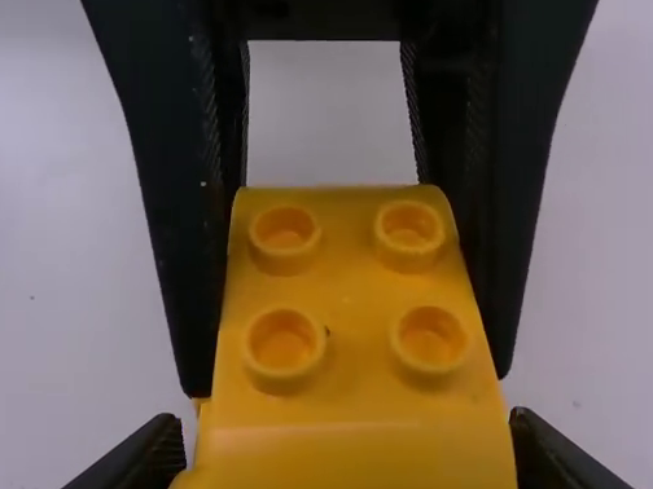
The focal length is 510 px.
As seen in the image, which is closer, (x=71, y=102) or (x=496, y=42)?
(x=496, y=42)

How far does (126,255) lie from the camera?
0.148 metres

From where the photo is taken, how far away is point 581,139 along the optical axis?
0.632ft

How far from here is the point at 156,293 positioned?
0.457ft

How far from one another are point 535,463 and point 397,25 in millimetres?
87

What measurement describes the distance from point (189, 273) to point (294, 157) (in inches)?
4.77

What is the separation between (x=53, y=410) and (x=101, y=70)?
0.156m

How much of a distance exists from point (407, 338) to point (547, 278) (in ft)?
0.306

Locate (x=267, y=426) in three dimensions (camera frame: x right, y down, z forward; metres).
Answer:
(-0.007, 0.022, 0.061)

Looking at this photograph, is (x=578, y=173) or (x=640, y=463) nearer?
(x=640, y=463)

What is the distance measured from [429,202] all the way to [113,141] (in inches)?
5.62

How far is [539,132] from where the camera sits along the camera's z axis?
2.48 inches

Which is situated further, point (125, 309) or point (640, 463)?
point (125, 309)

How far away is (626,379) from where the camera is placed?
0.406 ft

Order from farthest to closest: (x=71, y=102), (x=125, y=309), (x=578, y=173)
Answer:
1. (x=71, y=102)
2. (x=578, y=173)
3. (x=125, y=309)

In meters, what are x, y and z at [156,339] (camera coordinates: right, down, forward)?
(-0.043, 0.024, 0.129)

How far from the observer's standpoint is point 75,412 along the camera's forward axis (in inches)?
4.56

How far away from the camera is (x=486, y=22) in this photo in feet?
0.203

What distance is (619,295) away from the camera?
14.2cm

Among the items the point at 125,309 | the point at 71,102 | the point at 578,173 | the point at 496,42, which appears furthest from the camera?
the point at 71,102

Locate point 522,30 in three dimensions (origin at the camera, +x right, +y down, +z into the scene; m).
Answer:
(0.023, -0.026, 0.060)

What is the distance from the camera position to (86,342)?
12.8 centimetres

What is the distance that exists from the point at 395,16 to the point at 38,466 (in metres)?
0.121
